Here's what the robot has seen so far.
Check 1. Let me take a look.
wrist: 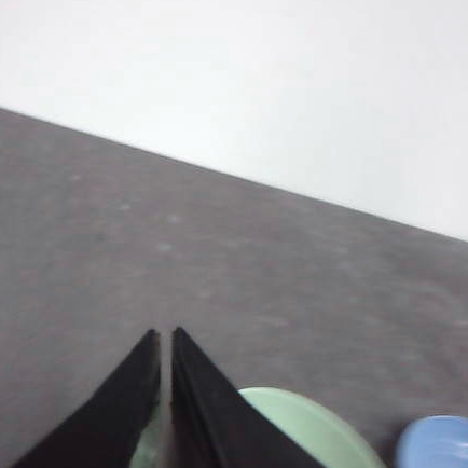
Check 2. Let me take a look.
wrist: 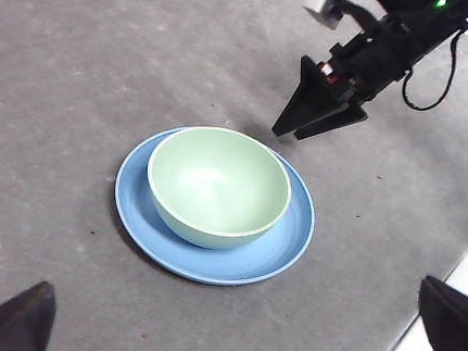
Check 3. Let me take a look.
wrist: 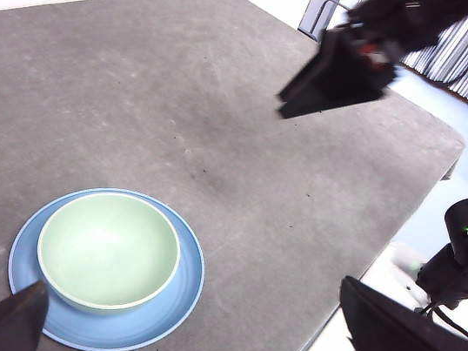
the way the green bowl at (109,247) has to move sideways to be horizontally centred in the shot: right.
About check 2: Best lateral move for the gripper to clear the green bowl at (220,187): right.
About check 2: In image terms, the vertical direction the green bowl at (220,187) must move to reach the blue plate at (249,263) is down.
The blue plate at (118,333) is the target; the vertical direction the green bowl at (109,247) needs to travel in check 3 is down.
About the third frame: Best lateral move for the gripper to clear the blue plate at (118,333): right.
